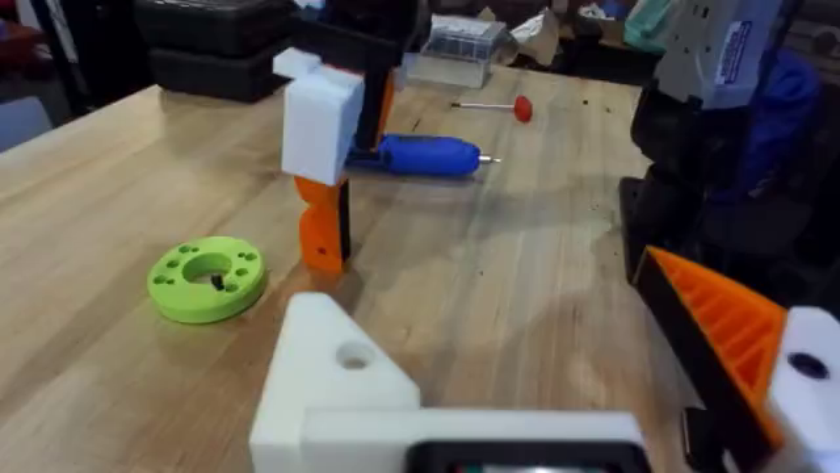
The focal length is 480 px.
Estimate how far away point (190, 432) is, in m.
0.295
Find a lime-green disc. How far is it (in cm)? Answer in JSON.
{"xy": [193, 301], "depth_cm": 35.6}
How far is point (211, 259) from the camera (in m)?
0.403
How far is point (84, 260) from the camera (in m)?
0.414
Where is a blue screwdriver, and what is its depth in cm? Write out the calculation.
Pixel: (421, 155)
Edge pixels: (422, 174), (424, 136)
Size in the image = √((424 - 422)² + (174 - 136)²) = 38 px
True size ≈ 4.3 cm
Distance from the camera = focal length × true size / size in the image = 480 × 4.3 / 38 = 54.3 cm
